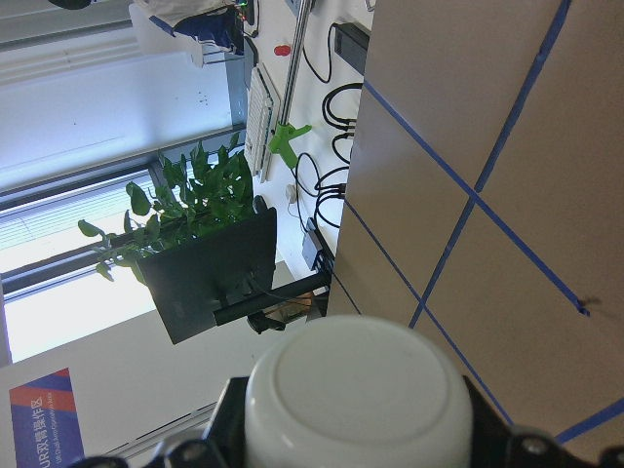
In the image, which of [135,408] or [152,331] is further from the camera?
[152,331]

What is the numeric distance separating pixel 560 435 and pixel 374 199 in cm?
39.3

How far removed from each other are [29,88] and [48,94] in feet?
0.389

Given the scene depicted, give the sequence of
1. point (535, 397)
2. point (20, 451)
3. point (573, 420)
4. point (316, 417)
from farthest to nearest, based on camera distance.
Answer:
point (20, 451) > point (535, 397) > point (573, 420) > point (316, 417)

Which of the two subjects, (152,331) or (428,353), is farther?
(152,331)

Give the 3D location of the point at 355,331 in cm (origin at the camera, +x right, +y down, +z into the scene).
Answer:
(1.2, 2.8, 13.0)

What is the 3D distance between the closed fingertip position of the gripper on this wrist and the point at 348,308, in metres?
0.844

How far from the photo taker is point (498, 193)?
469 mm

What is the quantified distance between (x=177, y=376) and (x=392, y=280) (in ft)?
6.296

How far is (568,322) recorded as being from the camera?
17.52 inches

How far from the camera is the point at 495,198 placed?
476 mm

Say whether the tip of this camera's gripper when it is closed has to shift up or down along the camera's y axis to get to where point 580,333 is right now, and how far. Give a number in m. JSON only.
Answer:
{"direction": "down", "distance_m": 0.039}

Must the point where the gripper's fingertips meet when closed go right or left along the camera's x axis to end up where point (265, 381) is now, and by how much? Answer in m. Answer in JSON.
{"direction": "left", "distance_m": 0.024}

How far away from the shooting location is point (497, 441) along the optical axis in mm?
113

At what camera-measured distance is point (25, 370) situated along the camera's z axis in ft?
7.749

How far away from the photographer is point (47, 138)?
3438mm

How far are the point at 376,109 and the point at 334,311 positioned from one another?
583mm

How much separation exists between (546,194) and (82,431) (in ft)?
7.938

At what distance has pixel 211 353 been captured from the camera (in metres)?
2.432

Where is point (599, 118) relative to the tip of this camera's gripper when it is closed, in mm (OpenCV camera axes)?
(207, -146, 187)

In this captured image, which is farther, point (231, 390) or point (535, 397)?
point (535, 397)

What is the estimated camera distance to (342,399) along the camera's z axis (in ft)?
0.359

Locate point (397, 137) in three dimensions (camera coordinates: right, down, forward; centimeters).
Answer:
(11.0, -12.8, 60.2)

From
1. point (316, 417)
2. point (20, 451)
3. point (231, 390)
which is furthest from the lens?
point (20, 451)

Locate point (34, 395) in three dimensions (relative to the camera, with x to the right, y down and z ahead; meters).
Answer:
(-1.413, 0.816, 2.280)

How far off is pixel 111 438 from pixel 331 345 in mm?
2447

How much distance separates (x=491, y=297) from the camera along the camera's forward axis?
1.769ft
